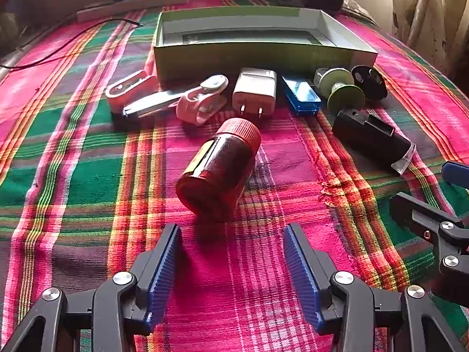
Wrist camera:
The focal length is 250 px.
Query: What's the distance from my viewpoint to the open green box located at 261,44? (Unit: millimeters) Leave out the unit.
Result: 213
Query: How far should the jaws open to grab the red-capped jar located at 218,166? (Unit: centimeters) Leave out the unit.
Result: 3
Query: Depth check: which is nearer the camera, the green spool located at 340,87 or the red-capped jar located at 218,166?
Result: red-capped jar
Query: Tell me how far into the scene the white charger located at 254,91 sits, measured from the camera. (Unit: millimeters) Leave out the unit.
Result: 186
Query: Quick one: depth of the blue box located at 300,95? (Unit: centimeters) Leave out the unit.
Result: 19
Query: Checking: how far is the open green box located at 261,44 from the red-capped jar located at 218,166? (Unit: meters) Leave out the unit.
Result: 0.15
